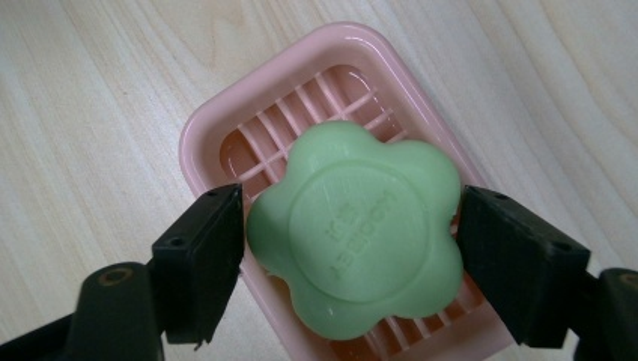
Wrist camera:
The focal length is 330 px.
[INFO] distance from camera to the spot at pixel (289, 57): 11.3 cm
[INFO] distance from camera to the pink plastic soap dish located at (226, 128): 11.8 cm
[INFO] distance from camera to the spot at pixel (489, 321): 10.8 cm
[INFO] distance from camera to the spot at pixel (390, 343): 12.0 cm
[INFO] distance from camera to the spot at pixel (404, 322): 12.1 cm
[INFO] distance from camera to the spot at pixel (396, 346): 11.9 cm
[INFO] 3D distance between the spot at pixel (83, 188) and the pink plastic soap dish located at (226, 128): 9.1 cm
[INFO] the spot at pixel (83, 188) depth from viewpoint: 15.5 cm
